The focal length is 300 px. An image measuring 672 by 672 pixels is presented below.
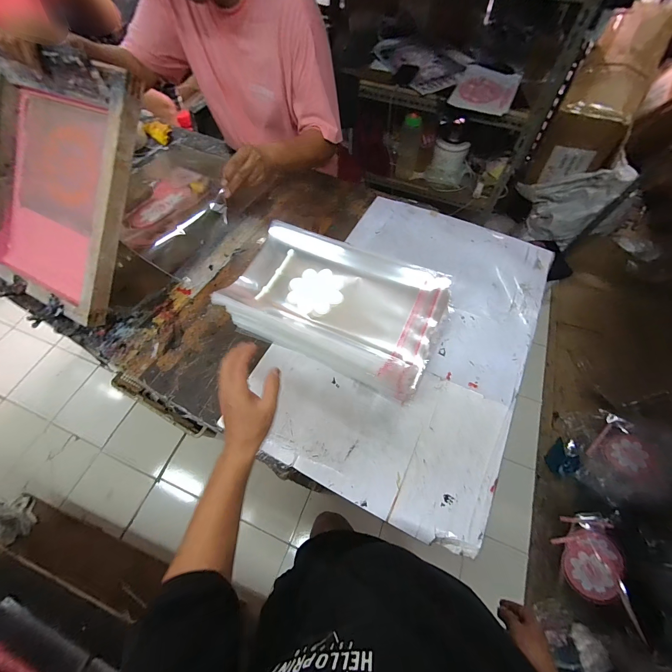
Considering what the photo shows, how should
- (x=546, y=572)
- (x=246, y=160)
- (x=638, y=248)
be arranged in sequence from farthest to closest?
(x=638, y=248), (x=546, y=572), (x=246, y=160)

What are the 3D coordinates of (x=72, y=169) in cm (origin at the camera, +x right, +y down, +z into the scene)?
(-56.3, -35.6, 64.9)

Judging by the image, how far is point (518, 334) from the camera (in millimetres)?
613

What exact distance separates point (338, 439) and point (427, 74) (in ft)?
5.102

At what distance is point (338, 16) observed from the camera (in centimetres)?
124.2

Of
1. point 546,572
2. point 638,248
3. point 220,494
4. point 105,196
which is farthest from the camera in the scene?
point 638,248

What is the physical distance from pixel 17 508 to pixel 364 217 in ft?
5.466

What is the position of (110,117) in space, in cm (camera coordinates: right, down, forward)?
(-39.2, -37.9, 52.8)

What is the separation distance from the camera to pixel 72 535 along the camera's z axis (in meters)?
1.126

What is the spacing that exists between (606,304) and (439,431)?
1.695 metres

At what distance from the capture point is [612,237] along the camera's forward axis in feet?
5.021

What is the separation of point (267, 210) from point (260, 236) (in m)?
0.110

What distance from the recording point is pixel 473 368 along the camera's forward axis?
584mm

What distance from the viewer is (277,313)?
616 mm

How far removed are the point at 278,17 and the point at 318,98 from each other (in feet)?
0.533

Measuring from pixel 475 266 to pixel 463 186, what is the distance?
0.973 meters

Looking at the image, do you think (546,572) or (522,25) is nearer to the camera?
(546,572)

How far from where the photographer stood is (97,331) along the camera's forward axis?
658 mm

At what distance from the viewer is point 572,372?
141.8 centimetres

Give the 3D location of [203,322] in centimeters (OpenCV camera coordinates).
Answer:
(-28.7, -2.9, 66.0)

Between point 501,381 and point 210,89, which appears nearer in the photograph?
point 501,381

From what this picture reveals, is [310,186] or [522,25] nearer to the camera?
[310,186]

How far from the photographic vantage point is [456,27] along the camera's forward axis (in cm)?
132.5
